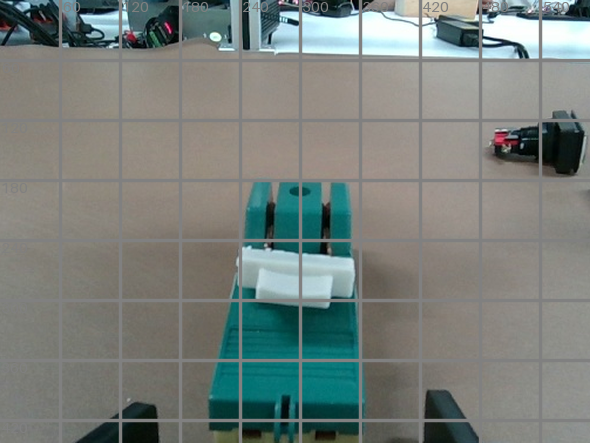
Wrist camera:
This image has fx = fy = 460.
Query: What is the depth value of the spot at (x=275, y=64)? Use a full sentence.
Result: The spot at (x=275, y=64) is at a depth of 60.3 cm.
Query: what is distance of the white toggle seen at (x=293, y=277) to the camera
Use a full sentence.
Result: The white toggle seen at (x=293, y=277) lies at roughly 14.3 cm from the camera.
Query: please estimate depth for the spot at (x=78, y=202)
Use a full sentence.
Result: Looking through the camera, the spot at (x=78, y=202) is about 27.9 cm away.
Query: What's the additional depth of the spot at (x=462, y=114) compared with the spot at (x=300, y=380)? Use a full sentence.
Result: The difference in camera distance, the spot at (x=462, y=114) minus the spot at (x=300, y=380), is 31.5 cm.
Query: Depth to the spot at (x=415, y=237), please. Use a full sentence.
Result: The estimated depth of the spot at (x=415, y=237) from the camera is 24.8 cm.
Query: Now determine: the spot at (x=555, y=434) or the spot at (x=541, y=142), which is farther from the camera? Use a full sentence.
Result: Of the pair the spot at (x=555, y=434) and the spot at (x=541, y=142), the one farther out is the spot at (x=541, y=142).
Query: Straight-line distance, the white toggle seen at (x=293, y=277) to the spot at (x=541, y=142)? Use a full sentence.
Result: Measured point to point, the white toggle seen at (x=293, y=277) and the spot at (x=541, y=142) are 27.7 cm apart.
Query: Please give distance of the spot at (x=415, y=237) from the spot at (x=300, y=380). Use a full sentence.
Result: The distance separating the spot at (x=415, y=237) and the spot at (x=300, y=380) is roughly 14.3 cm.
